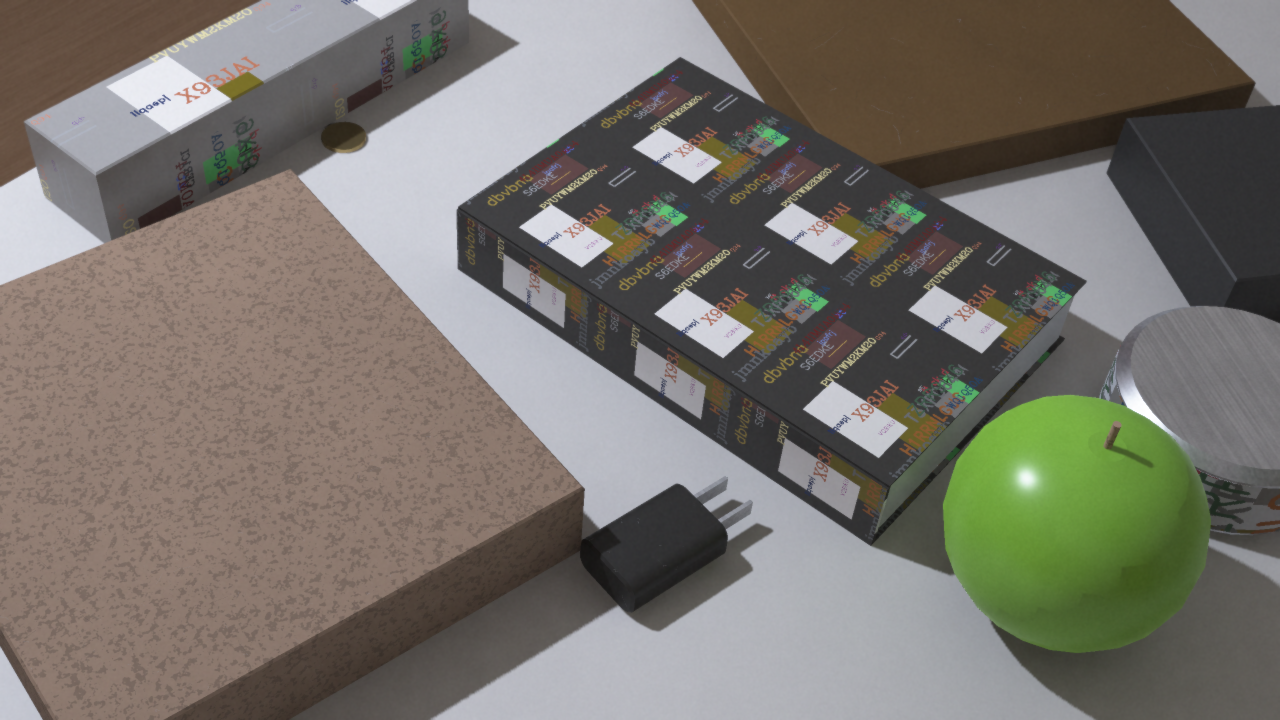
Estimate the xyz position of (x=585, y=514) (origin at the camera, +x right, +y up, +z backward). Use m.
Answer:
(-0.019, -0.053, -0.534)

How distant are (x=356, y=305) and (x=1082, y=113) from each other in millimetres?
328

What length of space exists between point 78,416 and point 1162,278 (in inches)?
16.41

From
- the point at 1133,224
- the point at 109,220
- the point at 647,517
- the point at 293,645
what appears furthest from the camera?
the point at 1133,224

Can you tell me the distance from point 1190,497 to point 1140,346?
0.100m

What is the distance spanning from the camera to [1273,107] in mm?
667

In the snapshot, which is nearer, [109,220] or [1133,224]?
[109,220]

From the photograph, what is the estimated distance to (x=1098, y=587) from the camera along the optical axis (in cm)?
46.0

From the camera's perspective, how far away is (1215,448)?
527 millimetres

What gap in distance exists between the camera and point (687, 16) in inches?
29.07

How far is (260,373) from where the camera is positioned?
52.2 cm

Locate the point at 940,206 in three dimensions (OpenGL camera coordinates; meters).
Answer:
(0.116, 0.059, -0.608)

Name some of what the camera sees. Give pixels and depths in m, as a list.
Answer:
- book (770, 289): 0.570 m
- box (228, 103): 0.612 m

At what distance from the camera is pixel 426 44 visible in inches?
27.09

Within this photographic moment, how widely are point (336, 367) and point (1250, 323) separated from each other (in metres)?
0.327

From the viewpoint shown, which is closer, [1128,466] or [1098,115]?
[1128,466]

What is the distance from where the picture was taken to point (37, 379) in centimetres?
51.3

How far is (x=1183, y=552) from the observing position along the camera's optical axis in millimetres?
465
